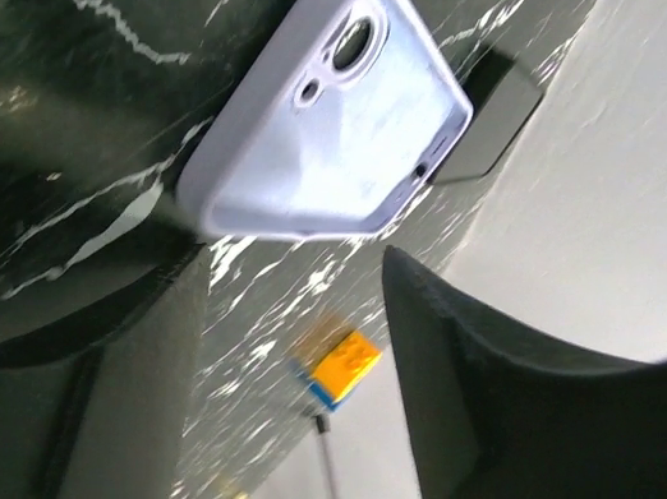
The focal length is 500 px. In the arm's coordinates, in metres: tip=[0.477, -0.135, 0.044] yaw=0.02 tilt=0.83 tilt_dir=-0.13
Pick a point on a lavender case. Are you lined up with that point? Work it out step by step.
Lavender case: pixel (350, 109)
Where the gripper would land, going straight down: (254, 224)
Gap right in the image ≈ 0.045 m
Gap up in the image ≈ 0.016 m
Image right, in the arm's axes = (cos(yaw), sin(yaw)) = (cos(0.02), sin(0.02)) = (1.000, 0.020)
Image up, in the arm's axes = (-sin(yaw), cos(yaw)) = (-0.020, 1.000)
Move = gap right * image right + gap up * image up = 0.045 * (1.000, 0.020) + 0.016 * (-0.020, 1.000) = (0.045, 0.017) m
Target = tip + move = (0.477, -0.135) + (0.045, 0.017) = (0.522, -0.118) m
Distance to move = sqrt(0.045^2 + 0.017^2) = 0.048 m
Lined up (within 0.02 m)? 0.048 >= 0.02, so no
